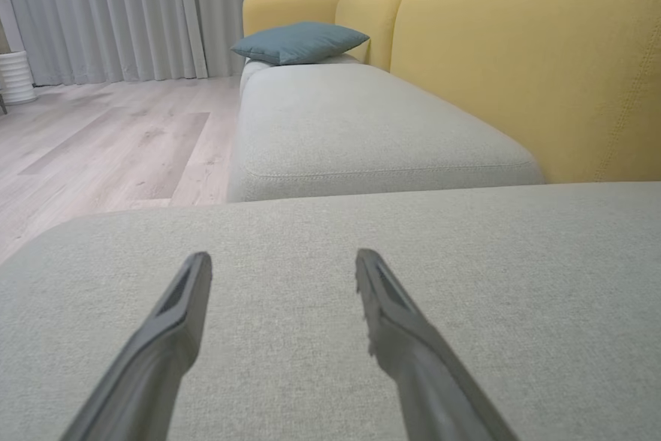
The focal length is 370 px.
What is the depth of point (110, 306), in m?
0.293
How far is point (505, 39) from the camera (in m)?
0.778
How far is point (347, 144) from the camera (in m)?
0.657
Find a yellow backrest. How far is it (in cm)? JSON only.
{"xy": [587, 42], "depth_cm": 57.4}
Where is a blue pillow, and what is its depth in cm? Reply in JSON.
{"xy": [303, 42], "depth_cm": 156.4}
